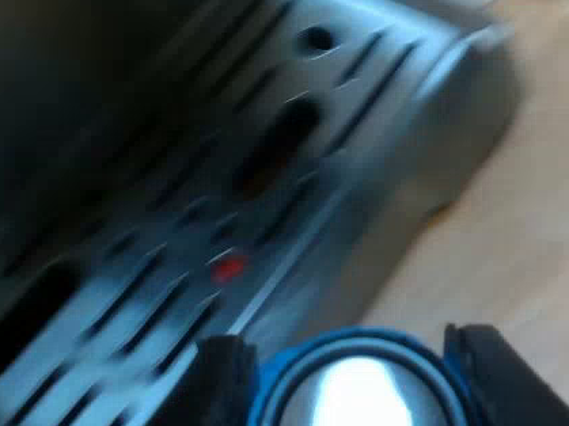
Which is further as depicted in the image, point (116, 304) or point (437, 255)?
point (437, 255)

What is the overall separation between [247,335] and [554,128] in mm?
179

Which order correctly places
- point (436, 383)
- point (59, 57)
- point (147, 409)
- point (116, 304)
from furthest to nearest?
point (59, 57) > point (116, 304) > point (147, 409) > point (436, 383)

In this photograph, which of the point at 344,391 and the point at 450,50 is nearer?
the point at 344,391

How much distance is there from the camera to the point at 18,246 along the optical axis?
0.320 metres

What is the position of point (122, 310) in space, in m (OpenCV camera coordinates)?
(-0.057, 0.034, 0.295)

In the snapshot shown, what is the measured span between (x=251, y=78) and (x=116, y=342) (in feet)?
0.407

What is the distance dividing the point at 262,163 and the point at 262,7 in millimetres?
83

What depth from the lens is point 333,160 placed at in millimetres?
311

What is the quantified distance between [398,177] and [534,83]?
11.7 centimetres

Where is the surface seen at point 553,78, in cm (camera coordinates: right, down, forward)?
(12.7, -6.4, 38.4)

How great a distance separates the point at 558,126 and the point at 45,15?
222mm

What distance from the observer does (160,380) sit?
0.276 metres

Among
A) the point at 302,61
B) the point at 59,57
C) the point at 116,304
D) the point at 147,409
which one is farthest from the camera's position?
the point at 302,61

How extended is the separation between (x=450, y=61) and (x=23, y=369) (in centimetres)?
19.6

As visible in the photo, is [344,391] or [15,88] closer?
[344,391]

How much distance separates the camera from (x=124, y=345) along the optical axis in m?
0.287

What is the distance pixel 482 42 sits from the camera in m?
0.331

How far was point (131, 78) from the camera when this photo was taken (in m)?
0.353

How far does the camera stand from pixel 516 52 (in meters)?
0.398

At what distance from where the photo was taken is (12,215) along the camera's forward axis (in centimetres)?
32.8

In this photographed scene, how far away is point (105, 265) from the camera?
0.307 meters

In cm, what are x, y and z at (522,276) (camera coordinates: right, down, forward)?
(9.6, 2.6, 33.0)
